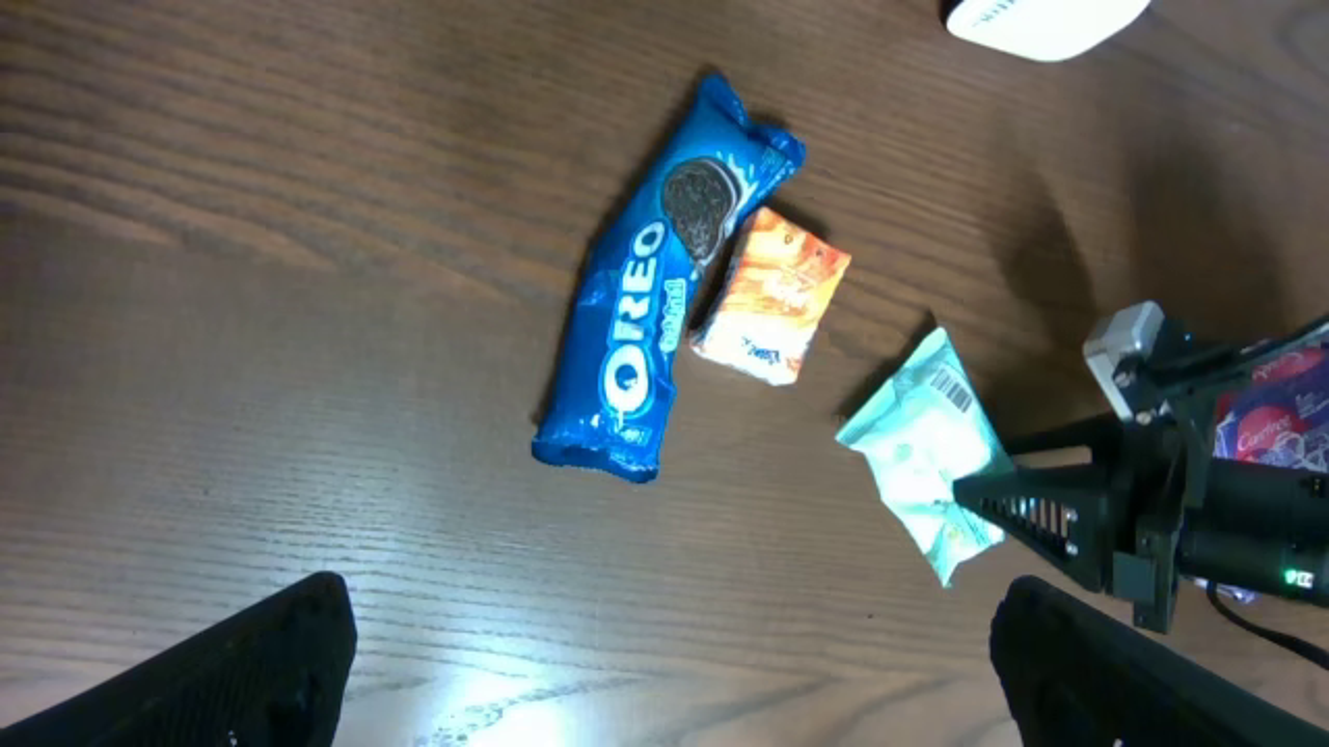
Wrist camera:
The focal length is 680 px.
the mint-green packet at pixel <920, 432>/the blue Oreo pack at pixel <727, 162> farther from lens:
the mint-green packet
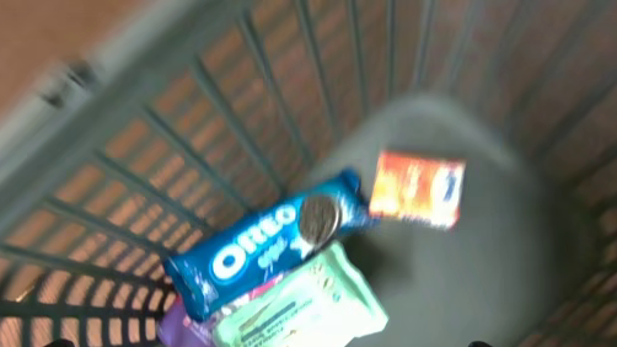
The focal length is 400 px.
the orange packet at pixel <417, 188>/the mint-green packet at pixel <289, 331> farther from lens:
the orange packet
